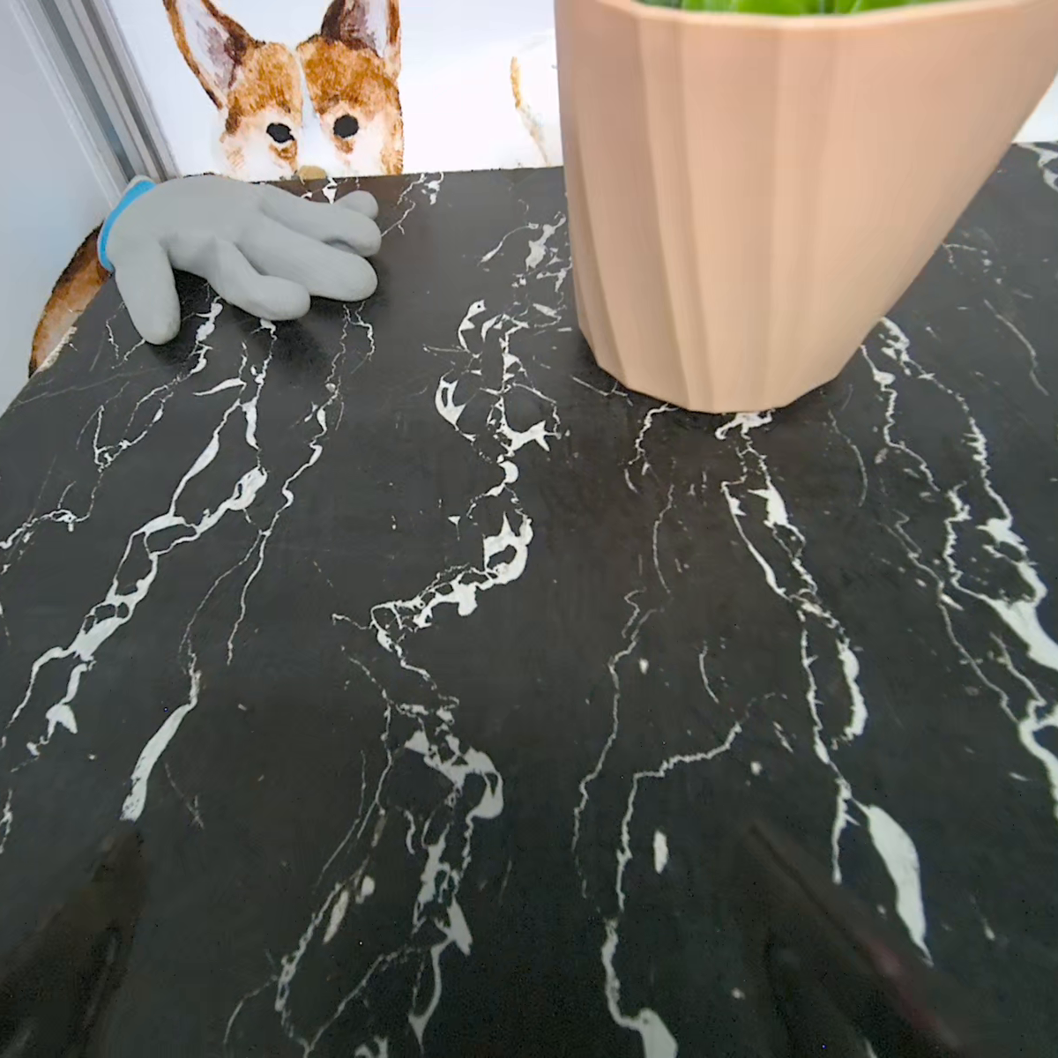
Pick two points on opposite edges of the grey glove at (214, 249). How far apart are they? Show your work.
Physical size ≈ 14.2 cm
Edges: (109, 269), (372, 220)
Apparent size = √((372 - 109)² + (269 - 220)²) = 268 px
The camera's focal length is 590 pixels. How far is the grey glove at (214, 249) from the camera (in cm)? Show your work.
Depth = focal length · physical size / apparent size = 590 · 14.2 / 268 = 31.3 cm
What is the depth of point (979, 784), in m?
0.144
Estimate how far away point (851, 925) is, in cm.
7.3
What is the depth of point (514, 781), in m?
0.158
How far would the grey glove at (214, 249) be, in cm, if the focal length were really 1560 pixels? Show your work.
Depth = focal length · physical size / apparent size = 1560 · 14.2 / 268 = 82.7 cm
